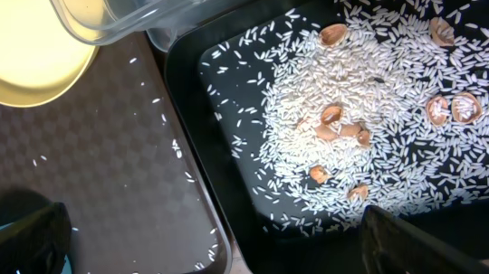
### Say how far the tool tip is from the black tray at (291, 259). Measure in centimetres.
15.8

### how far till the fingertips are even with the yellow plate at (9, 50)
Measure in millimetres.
192

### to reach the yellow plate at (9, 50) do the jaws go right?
no

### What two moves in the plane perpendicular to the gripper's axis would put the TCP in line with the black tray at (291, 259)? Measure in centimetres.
right 6.1 and down 11.7

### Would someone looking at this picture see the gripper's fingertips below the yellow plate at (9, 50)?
yes

